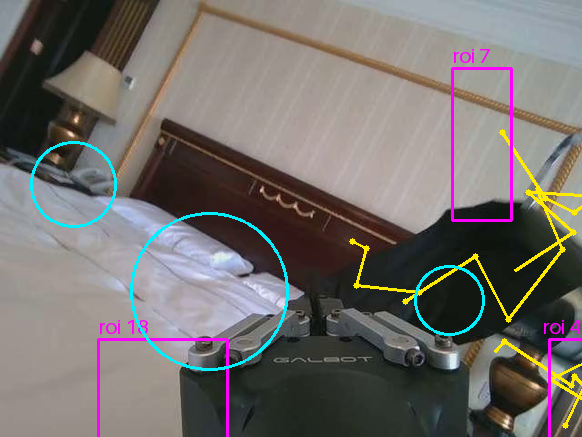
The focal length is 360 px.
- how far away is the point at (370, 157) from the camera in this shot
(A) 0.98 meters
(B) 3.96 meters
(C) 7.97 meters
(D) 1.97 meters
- D
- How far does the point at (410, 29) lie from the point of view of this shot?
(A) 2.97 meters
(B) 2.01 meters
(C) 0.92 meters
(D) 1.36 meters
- B
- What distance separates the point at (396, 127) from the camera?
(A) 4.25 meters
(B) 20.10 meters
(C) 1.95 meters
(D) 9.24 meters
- C
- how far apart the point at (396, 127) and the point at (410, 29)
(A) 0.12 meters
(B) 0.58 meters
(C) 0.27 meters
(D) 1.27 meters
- B
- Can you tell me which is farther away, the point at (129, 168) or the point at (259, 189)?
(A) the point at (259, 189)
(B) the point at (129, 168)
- B
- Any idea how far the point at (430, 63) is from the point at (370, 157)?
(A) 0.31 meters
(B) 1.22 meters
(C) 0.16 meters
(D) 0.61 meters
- D
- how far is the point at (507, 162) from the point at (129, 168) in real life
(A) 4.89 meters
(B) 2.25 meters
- B
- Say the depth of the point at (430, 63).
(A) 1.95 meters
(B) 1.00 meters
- A
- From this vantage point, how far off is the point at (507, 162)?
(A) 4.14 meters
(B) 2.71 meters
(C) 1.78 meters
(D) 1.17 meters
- C
